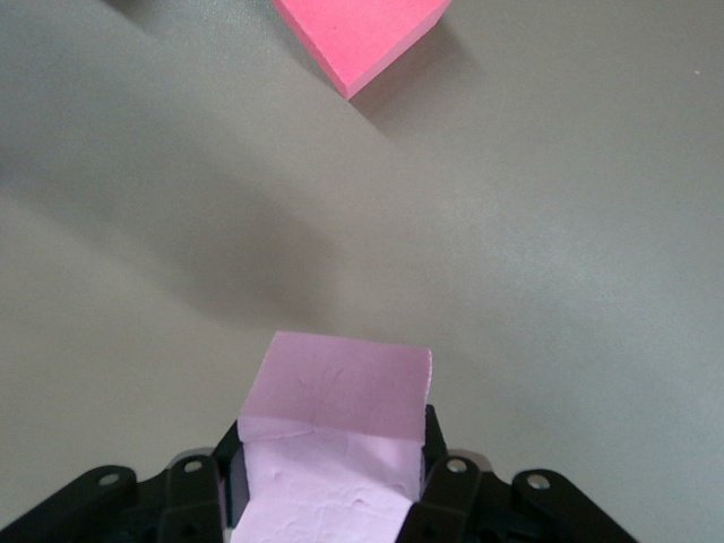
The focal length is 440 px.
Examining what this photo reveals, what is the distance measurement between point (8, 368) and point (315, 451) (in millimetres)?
266

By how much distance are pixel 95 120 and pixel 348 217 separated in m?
0.152

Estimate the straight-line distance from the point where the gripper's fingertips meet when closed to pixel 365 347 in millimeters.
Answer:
37

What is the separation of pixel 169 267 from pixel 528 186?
0.224m

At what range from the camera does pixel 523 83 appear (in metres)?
0.243

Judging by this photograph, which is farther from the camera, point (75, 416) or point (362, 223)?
point (75, 416)

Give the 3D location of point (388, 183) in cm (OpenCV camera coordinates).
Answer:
(1.3, -5.4, 25.8)

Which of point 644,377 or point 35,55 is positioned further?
point 644,377

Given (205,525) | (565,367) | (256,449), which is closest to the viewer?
(205,525)

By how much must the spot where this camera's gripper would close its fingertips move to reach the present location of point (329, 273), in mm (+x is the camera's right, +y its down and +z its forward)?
(-12, -64, 108)

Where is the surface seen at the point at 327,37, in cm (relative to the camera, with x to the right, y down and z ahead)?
(-1.6, -9.8, 17.9)

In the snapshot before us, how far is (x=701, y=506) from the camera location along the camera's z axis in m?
0.334

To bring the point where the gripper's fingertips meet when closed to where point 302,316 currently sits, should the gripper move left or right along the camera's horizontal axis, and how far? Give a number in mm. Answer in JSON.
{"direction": "left", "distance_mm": 30}

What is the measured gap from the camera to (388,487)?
137 millimetres

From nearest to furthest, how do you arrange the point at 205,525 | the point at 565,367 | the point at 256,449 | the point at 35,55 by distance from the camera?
the point at 205,525
the point at 256,449
the point at 35,55
the point at 565,367

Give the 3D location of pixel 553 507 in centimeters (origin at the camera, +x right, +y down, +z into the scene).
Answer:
(4.2, 5.2, 9.7)

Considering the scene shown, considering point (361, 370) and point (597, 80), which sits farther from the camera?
point (597, 80)

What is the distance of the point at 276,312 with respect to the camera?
11.00 inches

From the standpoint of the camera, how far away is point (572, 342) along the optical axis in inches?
11.45

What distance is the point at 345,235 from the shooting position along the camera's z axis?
0.873 ft

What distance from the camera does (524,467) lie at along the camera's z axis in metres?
0.320

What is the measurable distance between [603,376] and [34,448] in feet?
1.309

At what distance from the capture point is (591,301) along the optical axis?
28.3 cm

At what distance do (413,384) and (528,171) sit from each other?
0.166 meters

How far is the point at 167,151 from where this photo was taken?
9.80 inches

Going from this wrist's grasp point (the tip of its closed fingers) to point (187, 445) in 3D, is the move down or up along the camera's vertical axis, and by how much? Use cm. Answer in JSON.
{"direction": "down", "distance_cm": 5.7}

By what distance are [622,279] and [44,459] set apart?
1.354 ft
